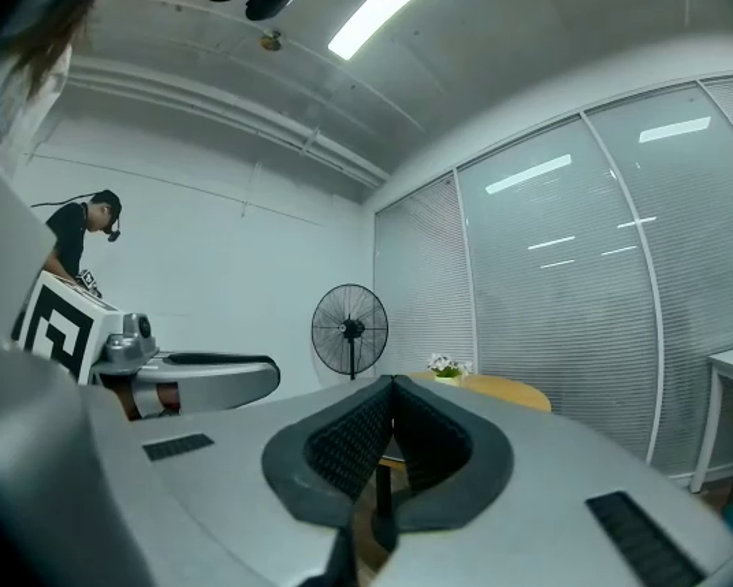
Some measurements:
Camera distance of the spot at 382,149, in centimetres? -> Approx. 240.7 centimetres
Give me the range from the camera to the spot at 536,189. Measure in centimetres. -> Approx. 98.3 centimetres
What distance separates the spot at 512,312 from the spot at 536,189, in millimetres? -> Approx. 855 millimetres
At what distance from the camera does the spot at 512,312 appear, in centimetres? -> Approx. 110.5 centimetres
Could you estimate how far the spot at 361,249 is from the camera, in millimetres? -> Approx. 2409 millimetres
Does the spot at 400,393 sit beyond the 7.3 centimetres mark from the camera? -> Yes
